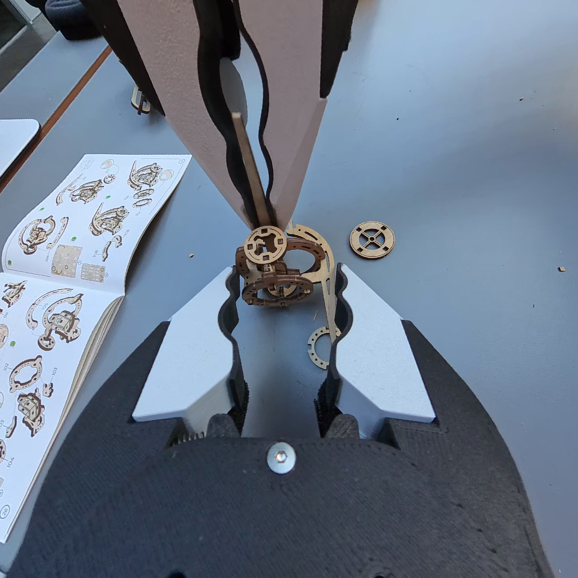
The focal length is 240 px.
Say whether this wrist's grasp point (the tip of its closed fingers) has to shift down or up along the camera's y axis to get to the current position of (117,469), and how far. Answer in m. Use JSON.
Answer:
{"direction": "down", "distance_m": 0.053}

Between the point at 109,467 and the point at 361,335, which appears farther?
the point at 361,335

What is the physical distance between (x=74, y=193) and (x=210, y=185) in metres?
0.146

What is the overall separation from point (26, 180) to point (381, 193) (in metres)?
0.384

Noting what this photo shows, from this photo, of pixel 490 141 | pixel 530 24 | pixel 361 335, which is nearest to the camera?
pixel 361 335

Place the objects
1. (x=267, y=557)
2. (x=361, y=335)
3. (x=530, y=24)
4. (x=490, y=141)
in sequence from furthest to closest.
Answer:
(x=530, y=24) > (x=490, y=141) > (x=361, y=335) > (x=267, y=557)

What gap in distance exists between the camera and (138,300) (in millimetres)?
187

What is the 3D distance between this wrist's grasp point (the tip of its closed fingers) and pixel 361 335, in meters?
0.079

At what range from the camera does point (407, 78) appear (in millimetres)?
228

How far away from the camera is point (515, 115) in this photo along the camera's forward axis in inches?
7.48

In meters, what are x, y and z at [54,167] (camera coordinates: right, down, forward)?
(-0.268, -0.138, 0.277)

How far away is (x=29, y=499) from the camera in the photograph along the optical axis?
0.477ft

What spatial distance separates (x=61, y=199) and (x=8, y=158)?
0.141 m

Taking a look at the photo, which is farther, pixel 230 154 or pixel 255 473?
pixel 230 154

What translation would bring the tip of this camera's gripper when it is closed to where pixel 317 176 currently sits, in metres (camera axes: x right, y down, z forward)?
(0.024, -0.080, 0.050)

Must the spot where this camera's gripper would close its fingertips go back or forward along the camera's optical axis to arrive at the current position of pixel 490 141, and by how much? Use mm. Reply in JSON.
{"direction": "forward", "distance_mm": 32}

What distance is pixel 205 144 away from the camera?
10.0cm

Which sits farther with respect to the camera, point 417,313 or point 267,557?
point 417,313

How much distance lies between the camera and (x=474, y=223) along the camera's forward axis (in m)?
0.162

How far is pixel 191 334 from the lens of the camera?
0.282ft

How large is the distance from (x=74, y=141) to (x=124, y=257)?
220 millimetres

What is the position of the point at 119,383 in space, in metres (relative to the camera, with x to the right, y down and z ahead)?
(-0.049, 0.027, 0.070)

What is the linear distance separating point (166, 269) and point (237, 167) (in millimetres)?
119

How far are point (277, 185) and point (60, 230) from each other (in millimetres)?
229

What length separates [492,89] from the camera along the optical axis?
20.4 centimetres

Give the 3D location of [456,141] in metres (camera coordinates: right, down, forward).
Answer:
(0.132, -0.116, 0.190)

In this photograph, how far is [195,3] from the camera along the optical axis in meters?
0.072
